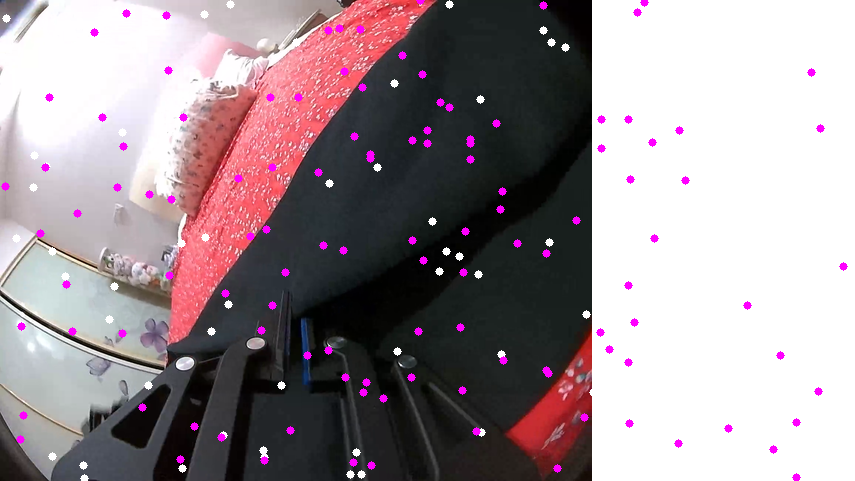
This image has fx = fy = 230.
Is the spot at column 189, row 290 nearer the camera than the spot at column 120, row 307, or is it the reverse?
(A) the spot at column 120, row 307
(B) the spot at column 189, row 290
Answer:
B
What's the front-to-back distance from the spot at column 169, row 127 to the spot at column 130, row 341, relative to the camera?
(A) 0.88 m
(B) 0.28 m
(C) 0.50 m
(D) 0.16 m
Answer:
C
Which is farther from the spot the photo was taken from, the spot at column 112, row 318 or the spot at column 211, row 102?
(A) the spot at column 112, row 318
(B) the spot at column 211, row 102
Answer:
A
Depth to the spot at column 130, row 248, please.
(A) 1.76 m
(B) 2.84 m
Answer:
A
